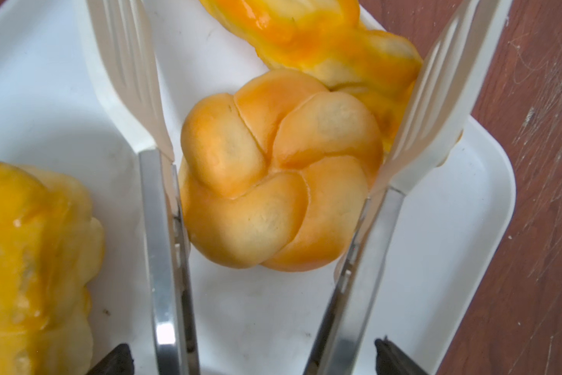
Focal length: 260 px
Query: In top-left-origin pixel coordinates, is the y of the braided stick @ <307, 36> minus the y of the knot roll @ <279, 184> positive or negative?
[A] positive [B] negative
Result: B
Query: If I push the tray @ <19, 84> from its right side, will it move away from the centre or toward the centre of the photo?
[A] toward the centre [B] away from the centre
Result: B
